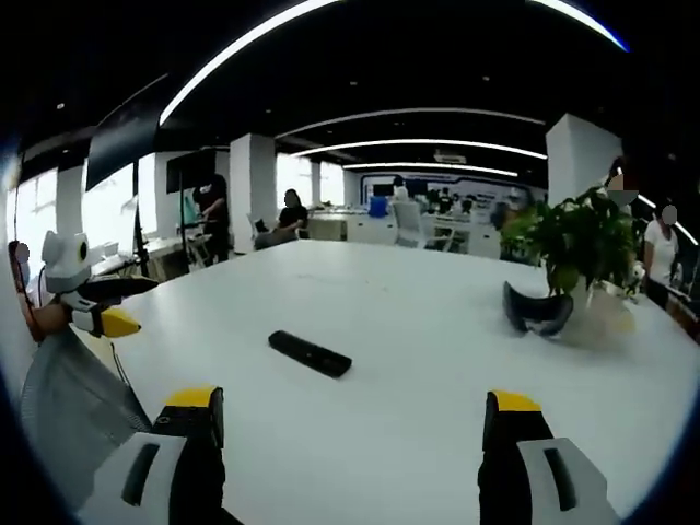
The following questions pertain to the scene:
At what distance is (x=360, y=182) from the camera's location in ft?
17.439

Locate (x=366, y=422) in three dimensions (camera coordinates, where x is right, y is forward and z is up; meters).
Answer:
(0.018, 0.221, -0.157)

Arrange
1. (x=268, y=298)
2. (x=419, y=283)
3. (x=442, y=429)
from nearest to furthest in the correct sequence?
(x=442, y=429) < (x=268, y=298) < (x=419, y=283)

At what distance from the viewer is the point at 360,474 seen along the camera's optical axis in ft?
0.521

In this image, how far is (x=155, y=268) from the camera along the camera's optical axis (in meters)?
2.071

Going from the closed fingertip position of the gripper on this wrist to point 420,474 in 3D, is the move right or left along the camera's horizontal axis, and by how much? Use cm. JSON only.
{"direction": "right", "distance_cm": 5.4}

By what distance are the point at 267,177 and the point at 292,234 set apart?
173.3 centimetres

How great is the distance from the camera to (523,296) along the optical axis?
38.7cm

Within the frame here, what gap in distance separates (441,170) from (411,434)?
5875mm

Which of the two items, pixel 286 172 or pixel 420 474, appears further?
pixel 286 172

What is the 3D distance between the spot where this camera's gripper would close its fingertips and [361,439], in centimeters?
13.0

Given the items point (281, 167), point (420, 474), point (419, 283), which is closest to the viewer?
point (420, 474)

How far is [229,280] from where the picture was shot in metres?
0.671

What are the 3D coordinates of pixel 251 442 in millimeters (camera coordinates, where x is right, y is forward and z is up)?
(-105, 183, -170)

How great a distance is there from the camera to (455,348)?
0.344m

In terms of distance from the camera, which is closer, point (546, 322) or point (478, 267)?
point (546, 322)

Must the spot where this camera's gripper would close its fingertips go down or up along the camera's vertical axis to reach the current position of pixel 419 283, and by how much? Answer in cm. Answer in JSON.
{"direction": "up", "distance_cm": 4.7}

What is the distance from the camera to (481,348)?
337 mm

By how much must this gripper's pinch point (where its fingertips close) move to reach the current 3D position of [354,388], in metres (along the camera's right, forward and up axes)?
(-0.006, 0.146, -0.083)

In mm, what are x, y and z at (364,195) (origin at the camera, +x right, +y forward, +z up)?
(336, 5317, 2073)

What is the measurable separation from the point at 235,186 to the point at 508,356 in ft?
14.246

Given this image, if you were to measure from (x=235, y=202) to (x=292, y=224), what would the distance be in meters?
1.632

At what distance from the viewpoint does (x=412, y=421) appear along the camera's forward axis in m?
0.218

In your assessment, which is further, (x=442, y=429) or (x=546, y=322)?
(x=546, y=322)

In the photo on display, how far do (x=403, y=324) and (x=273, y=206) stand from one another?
409.5cm

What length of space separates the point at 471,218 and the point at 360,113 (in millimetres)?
2297

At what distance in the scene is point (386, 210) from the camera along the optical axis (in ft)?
11.696
